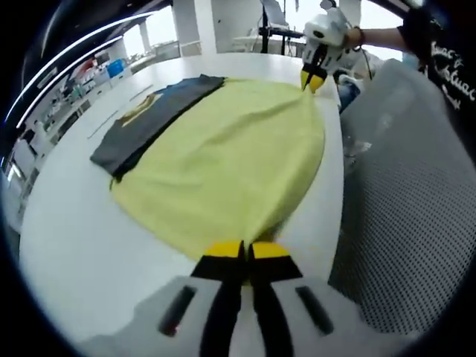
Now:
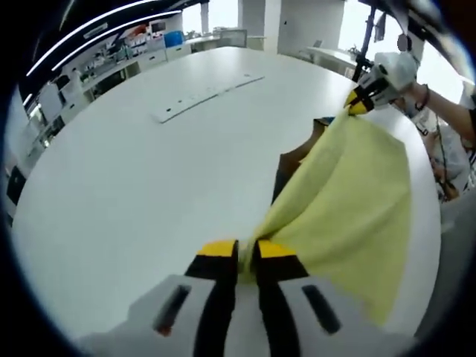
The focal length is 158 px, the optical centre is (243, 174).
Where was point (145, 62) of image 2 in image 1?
[94, 97]
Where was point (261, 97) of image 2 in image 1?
[139, 100]
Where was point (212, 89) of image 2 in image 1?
[117, 107]
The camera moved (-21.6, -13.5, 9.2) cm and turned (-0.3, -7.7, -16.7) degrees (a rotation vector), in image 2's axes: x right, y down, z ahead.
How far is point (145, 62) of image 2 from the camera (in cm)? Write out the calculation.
Match in image 1: (94, 97)
Lens distortion: too large to triangulate
Depth ≈ 131.5 cm
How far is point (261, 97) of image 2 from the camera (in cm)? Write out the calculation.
Match in image 1: (139, 100)
Lens distortion: too large to triangulate
Depth ≈ 28.5 cm
